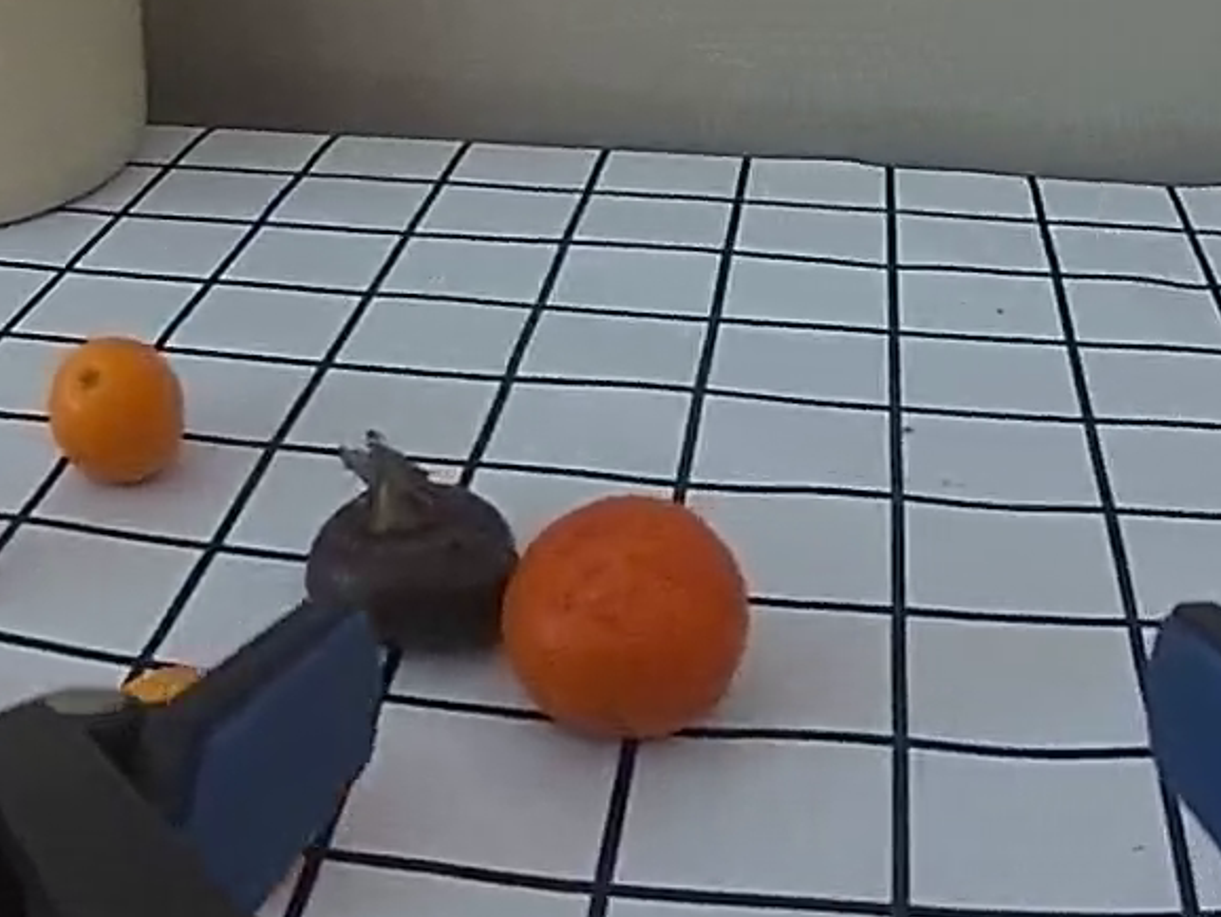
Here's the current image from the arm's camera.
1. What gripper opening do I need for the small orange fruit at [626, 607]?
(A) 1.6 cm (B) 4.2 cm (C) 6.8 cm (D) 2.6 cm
B
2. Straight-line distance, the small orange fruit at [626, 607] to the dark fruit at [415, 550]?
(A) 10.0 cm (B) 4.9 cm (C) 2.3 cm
B
